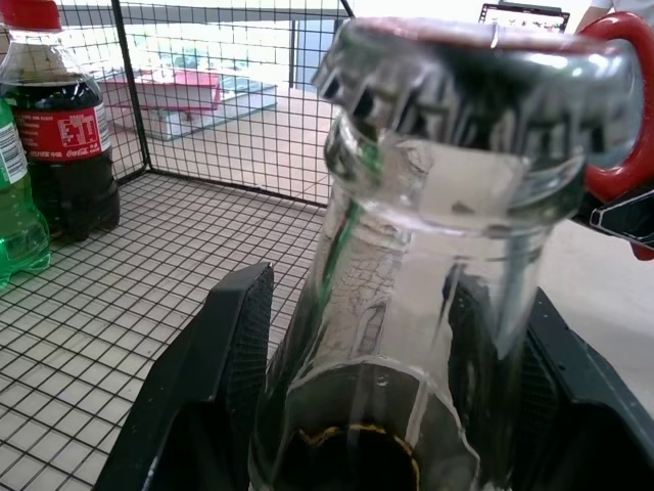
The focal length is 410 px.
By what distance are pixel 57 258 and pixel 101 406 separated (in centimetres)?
14.4

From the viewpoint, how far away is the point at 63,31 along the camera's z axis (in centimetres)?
25.8

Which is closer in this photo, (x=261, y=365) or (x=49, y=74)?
(x=261, y=365)

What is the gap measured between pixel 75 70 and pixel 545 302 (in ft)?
0.997

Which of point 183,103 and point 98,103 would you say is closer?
point 98,103

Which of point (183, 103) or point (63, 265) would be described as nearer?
point (63, 265)

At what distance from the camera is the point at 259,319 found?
0.275 feet

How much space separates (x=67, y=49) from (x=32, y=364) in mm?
198

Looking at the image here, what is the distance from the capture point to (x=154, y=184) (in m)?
0.408

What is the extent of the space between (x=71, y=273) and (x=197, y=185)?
0.166 metres

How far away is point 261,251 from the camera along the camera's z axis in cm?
31.8

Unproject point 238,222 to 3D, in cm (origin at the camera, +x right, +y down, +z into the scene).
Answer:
(-7.8, -2.1, 35.4)

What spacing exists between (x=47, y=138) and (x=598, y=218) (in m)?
0.304

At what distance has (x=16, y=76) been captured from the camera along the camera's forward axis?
0.794 feet

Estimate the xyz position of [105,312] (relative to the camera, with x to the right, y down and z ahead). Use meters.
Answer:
(-0.137, 0.041, 0.248)

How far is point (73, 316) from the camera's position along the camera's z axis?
9.53 inches

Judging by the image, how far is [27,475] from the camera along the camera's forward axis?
6.47 inches

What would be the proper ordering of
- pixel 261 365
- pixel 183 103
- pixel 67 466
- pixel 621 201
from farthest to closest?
pixel 183 103
pixel 67 466
pixel 621 201
pixel 261 365

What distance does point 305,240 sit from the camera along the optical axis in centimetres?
33.5

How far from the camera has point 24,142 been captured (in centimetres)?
25.8

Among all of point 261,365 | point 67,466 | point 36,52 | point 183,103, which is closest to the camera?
point 261,365

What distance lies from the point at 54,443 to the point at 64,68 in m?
0.221

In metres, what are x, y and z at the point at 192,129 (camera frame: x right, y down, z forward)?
(-0.180, -0.156, 0.539)
